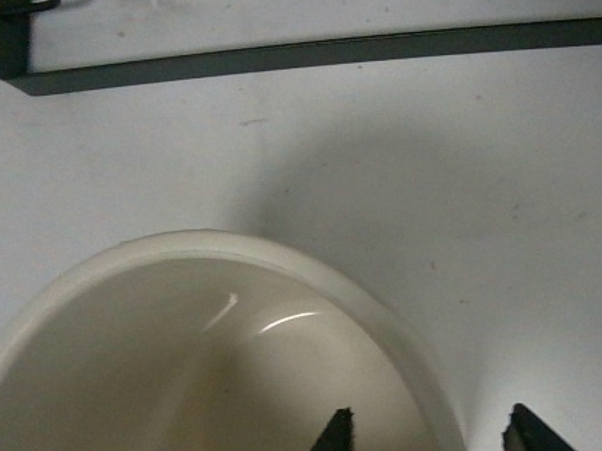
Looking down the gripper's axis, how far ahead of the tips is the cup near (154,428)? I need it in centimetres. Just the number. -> 3.9
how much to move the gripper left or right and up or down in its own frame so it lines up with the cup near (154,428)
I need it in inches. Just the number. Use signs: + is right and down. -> [-2.5, 1.6]
